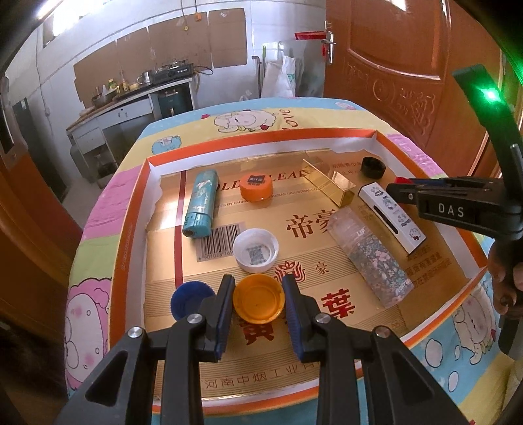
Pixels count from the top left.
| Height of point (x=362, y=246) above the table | 1.9 centimetres |
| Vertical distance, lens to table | 12.7 centimetres |
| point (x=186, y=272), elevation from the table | 0.0 centimetres |
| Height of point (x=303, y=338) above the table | 4.5 centimetres |
